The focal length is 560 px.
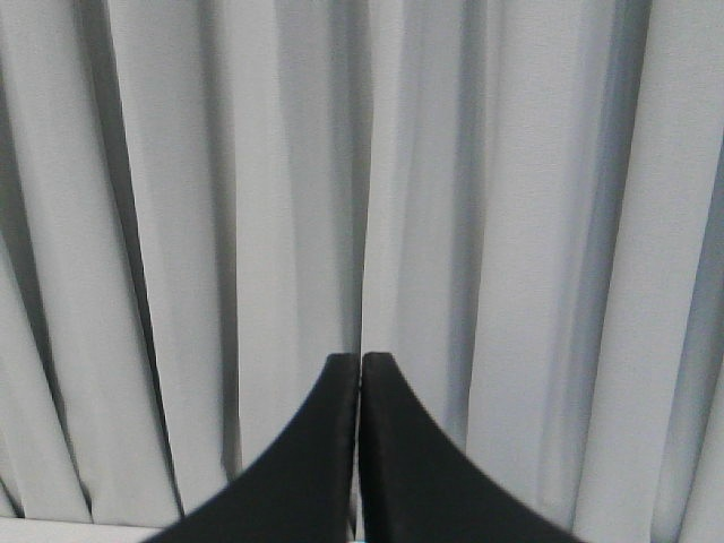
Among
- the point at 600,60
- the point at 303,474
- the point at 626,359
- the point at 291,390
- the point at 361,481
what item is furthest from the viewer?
the point at 291,390

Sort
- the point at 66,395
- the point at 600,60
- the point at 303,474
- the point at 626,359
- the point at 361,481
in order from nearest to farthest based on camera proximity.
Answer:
1. the point at 303,474
2. the point at 361,481
3. the point at 600,60
4. the point at 626,359
5. the point at 66,395

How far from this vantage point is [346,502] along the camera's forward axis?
65mm

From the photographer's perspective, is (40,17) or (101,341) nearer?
(40,17)

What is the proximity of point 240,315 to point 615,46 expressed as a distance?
41.6 cm

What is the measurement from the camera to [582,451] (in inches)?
23.66

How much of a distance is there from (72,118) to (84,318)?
0.20 meters

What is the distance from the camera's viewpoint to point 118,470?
65.6cm

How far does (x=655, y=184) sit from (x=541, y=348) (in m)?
0.18

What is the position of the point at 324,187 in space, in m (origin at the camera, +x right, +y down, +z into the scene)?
(-0.031, -0.064, 0.500)

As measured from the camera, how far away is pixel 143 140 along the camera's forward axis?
477 mm

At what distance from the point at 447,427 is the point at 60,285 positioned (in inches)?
17.01

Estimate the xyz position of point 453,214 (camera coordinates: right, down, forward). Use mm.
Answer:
(88, -41, 520)

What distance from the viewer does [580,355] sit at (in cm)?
56.5

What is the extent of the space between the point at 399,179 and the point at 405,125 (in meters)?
0.04

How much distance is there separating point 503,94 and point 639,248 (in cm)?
18.3

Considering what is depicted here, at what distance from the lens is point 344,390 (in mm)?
94

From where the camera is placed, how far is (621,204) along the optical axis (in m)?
0.51

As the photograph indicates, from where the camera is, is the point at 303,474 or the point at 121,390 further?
the point at 121,390

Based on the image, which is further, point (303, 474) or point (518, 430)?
point (518, 430)

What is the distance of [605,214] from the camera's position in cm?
51.6

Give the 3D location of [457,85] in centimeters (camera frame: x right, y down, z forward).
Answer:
(8.5, -14.8, 47.7)

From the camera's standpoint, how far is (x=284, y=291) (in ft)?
1.75
